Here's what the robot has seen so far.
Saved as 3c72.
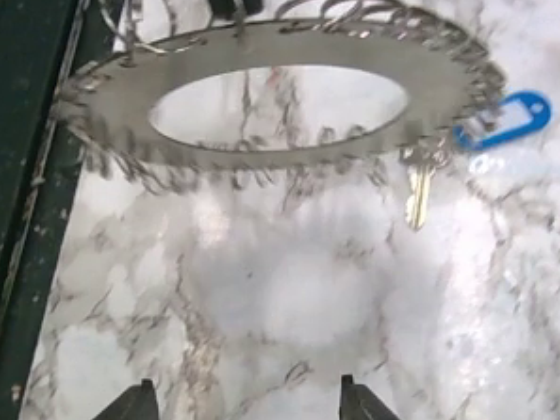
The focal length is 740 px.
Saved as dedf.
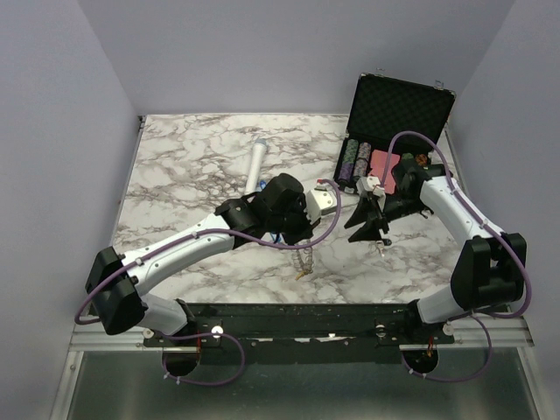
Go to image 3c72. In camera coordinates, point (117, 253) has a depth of 35.4 cm.
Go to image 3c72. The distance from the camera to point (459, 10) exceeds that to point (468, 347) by 8.2 cm.
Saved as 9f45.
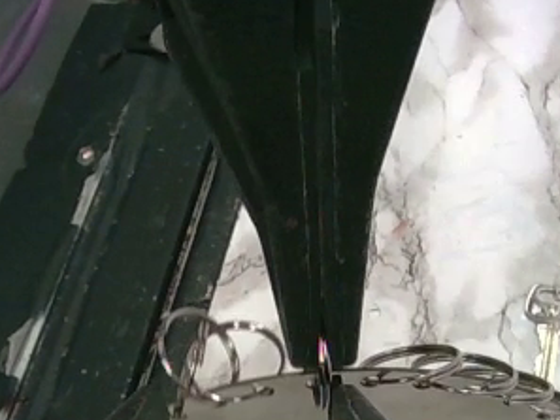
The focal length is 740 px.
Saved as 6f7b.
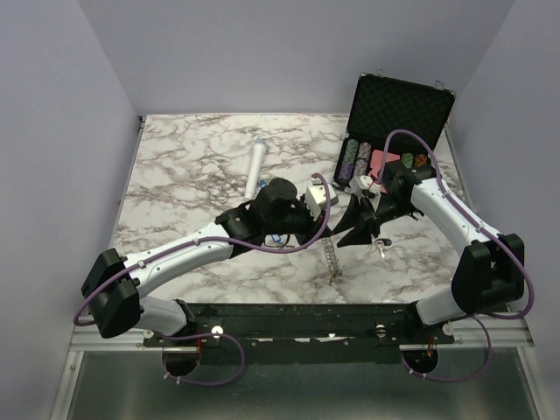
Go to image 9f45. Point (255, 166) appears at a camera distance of 11.5 cm.
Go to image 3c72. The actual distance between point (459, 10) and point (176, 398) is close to 24.2 cm.
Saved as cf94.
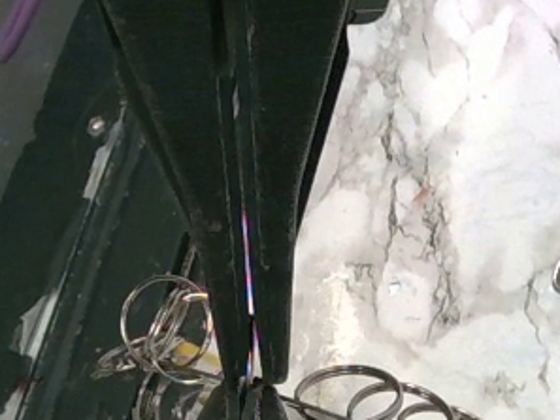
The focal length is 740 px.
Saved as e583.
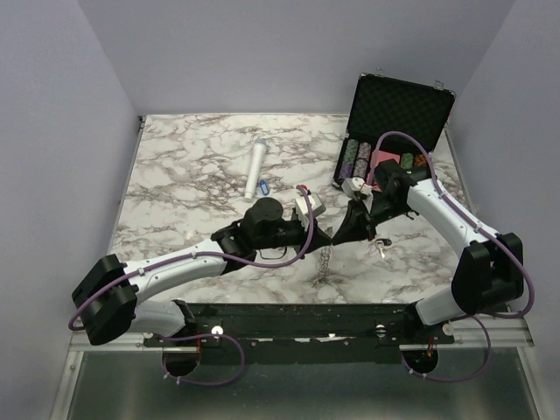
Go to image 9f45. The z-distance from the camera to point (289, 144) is 11.3 cm.
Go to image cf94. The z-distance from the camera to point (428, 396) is 31.0 cm.
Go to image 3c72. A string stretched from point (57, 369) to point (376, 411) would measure 24.1 cm.
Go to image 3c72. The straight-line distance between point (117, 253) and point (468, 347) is 16.8 cm.
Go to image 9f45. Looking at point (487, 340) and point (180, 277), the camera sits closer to point (487, 340).
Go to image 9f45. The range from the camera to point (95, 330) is 39.3 cm.
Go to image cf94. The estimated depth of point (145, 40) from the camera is 11.0 cm.
